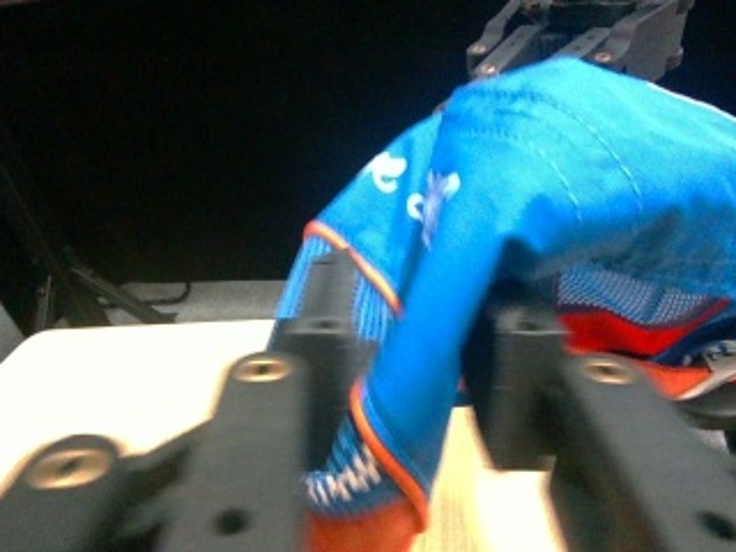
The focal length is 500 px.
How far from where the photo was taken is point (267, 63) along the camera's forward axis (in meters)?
1.26

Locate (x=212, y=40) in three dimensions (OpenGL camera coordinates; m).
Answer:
(-0.389, 0.590, -1.238)

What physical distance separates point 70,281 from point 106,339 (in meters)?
1.02

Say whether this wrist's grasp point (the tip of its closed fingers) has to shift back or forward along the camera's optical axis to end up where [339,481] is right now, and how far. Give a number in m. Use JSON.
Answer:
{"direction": "back", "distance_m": 0.027}

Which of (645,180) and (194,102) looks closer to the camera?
(645,180)

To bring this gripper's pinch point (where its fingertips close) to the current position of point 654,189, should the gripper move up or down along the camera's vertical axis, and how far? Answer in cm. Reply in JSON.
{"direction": "up", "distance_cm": 2.4}

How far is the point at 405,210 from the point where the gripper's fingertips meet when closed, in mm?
23

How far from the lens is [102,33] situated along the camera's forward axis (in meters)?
1.25

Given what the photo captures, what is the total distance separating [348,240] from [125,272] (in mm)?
1770

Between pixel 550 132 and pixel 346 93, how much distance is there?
4.131 feet

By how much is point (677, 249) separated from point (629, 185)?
0.01 m

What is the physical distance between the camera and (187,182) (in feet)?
4.83

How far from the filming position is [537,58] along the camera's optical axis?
0.21m

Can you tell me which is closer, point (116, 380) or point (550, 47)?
point (550, 47)

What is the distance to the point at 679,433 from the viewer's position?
0.06 m

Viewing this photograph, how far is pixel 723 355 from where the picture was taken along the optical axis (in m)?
0.13

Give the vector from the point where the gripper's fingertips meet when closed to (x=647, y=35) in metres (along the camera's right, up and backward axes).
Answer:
(0.100, 0.101, -0.080)

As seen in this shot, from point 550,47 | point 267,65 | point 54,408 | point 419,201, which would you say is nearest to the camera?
point 419,201

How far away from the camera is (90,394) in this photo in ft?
1.64

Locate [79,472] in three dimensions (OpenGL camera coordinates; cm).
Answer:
(-3.5, -2.4, -6.0)

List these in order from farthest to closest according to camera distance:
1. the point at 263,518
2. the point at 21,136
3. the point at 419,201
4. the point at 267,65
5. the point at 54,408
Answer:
1. the point at 21,136
2. the point at 267,65
3. the point at 54,408
4. the point at 419,201
5. the point at 263,518

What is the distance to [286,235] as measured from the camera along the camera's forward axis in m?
1.54

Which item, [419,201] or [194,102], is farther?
[194,102]

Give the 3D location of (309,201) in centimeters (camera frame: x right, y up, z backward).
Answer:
(-17.3, 22.0, -146.7)

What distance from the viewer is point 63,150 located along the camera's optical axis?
143.0cm

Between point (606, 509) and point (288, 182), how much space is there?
56.58 inches

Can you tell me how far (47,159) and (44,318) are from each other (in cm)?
46.9
